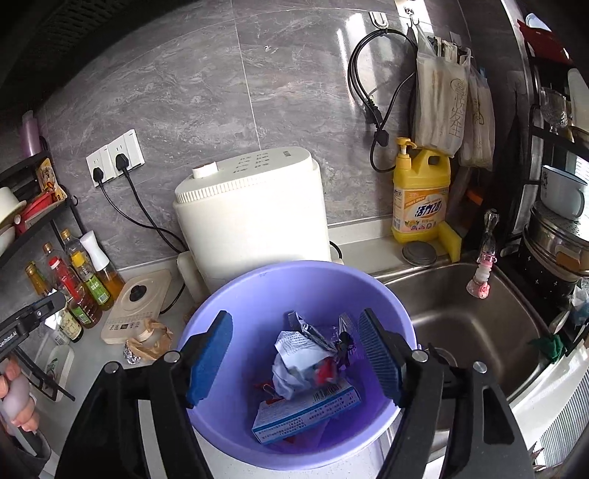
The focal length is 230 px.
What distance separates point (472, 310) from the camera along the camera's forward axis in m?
0.416

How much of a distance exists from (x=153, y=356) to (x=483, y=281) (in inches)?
23.65

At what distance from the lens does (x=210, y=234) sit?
0.249 m

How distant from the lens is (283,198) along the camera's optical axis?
240mm

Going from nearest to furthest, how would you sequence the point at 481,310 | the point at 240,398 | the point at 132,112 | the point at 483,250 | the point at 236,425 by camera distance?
1. the point at 236,425
2. the point at 240,398
3. the point at 483,250
4. the point at 132,112
5. the point at 481,310

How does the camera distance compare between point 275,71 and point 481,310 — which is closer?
point 275,71

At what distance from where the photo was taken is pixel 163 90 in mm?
311

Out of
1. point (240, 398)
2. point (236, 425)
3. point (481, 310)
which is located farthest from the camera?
point (481, 310)

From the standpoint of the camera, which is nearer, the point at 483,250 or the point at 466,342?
the point at 483,250

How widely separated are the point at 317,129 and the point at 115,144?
45.1cm

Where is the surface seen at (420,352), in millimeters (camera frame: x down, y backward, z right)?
(39, -73, 49)

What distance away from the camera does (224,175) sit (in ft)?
0.838

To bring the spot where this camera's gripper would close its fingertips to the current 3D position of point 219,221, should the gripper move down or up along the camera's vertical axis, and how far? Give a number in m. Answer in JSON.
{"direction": "up", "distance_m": 0.071}

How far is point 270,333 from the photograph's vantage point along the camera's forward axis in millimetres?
267

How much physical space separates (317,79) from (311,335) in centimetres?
43.8

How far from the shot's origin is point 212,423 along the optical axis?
0.399 feet

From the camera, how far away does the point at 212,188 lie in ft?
0.731

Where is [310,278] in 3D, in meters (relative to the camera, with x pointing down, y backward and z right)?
(0.026, -0.235, 0.017)

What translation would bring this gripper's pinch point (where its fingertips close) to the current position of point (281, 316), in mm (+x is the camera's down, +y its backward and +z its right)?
(39, -131, -17)

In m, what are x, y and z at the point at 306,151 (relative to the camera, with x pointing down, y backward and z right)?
(-0.142, -0.294, 0.016)

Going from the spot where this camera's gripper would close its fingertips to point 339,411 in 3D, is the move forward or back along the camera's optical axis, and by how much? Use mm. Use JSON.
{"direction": "forward", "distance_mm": 37}

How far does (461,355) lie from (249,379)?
466mm

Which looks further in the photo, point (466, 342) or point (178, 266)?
point (466, 342)

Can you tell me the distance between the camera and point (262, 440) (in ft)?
0.512

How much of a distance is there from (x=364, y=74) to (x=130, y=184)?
56.5cm

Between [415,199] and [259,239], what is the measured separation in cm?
34.4

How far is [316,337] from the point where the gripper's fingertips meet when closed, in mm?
118
